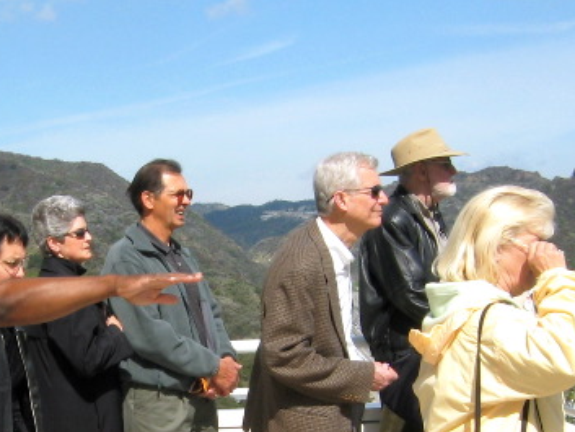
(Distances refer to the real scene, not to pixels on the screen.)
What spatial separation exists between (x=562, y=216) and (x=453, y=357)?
2.07 feet

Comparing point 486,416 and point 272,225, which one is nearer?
point 486,416

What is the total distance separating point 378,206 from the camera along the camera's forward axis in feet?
14.2

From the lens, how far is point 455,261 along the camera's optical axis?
127 inches

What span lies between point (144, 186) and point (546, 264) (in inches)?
94.6

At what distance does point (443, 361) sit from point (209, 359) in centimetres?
189

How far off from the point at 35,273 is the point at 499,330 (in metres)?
2.53

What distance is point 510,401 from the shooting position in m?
3.05

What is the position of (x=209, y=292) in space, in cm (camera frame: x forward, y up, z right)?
(539, -35, -35)

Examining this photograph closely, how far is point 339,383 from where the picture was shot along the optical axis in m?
4.09

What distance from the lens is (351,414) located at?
4.23 m

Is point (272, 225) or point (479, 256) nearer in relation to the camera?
point (479, 256)

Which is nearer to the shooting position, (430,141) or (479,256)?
(479,256)

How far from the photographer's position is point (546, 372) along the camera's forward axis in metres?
2.92

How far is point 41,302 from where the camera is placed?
271 centimetres

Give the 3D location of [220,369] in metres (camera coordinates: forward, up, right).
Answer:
(4.90, -0.63, -0.27)

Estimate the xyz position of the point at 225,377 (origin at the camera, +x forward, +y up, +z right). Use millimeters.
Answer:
(4922, -669, -254)

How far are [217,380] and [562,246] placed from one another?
77.5 inches

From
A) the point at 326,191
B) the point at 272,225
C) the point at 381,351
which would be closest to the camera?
the point at 326,191

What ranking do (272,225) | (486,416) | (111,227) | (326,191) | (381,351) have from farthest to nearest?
(272,225) > (111,227) > (381,351) > (326,191) > (486,416)

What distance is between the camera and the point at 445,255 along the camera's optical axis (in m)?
3.27

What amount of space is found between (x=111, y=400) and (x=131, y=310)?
1.27ft

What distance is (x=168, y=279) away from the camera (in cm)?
280
